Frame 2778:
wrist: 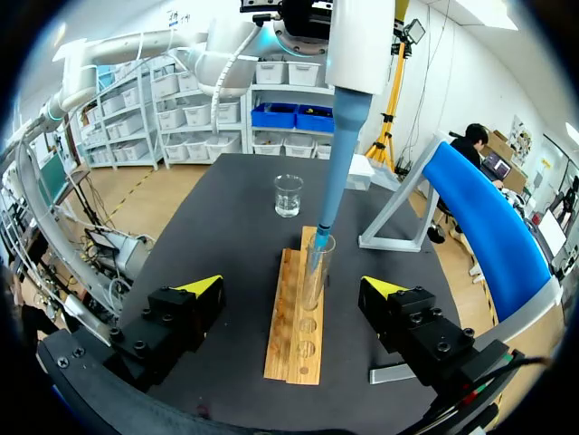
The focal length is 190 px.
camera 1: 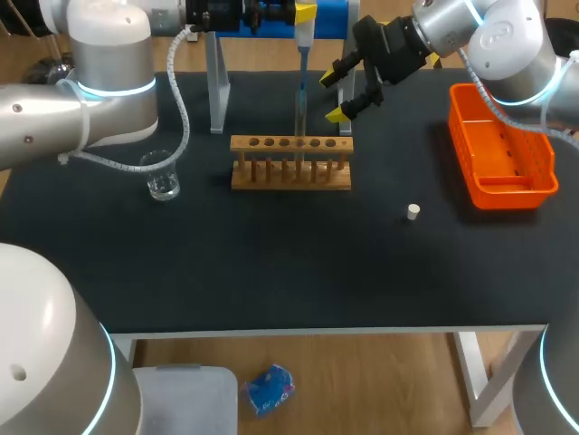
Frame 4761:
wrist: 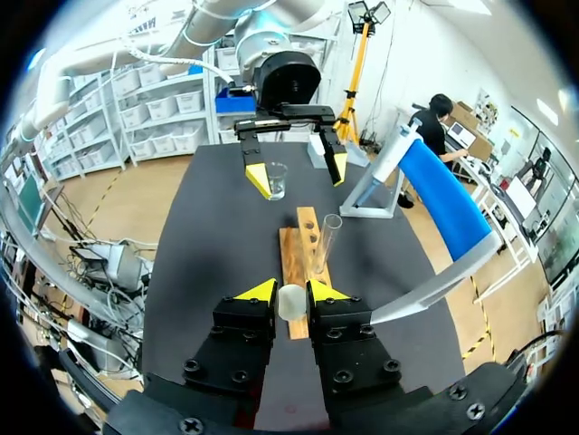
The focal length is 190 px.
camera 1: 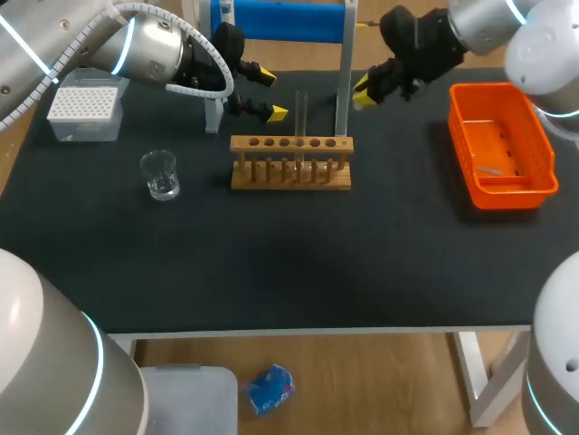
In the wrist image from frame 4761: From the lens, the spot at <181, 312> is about 11.2 inches away.
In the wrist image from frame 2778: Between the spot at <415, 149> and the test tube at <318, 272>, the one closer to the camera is the test tube at <318, 272>.
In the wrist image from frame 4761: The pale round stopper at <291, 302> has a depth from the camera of 3.7 inches.
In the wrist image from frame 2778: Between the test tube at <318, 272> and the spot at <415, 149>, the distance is 107.7 inches.
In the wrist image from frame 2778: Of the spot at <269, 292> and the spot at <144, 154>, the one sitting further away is the spot at <144, 154>.
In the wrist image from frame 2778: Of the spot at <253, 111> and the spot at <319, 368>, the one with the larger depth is the spot at <253, 111>.
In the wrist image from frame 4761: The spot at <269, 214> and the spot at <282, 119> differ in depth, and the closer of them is the spot at <282, 119>.
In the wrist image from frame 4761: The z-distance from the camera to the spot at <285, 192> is 21.3 inches.
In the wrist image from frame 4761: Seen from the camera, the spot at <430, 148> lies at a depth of 49.5 inches.
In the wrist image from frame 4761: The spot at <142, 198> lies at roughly 57.5 inches from the camera.
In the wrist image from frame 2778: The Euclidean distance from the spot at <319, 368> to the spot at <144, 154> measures 127.9 inches.
